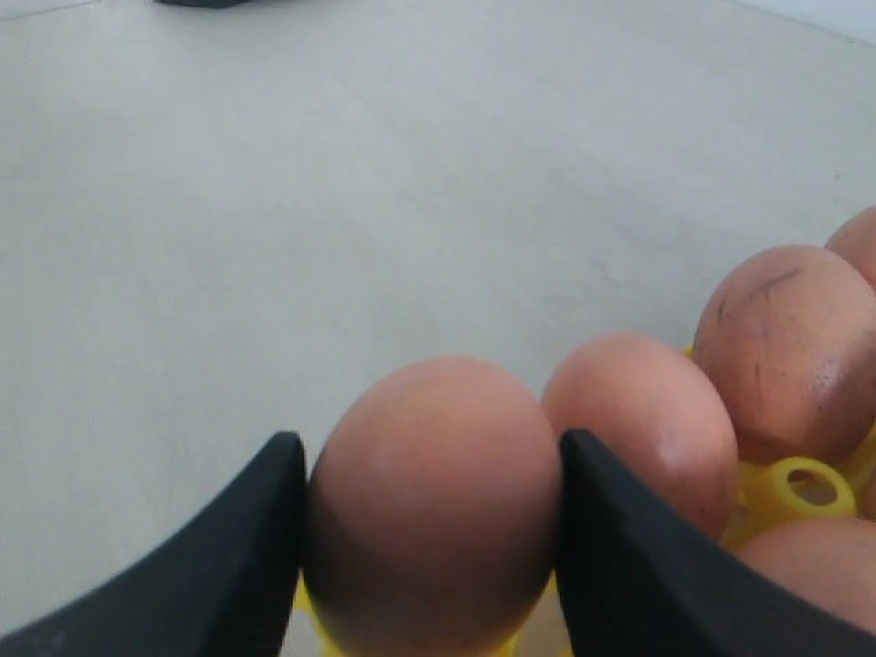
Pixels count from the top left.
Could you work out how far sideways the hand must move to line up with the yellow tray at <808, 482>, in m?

Maybe 0.079 m right.

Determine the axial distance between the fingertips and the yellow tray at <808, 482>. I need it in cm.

Something like 1.9 cm.

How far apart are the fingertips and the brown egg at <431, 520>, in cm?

roughly 2.7 cm

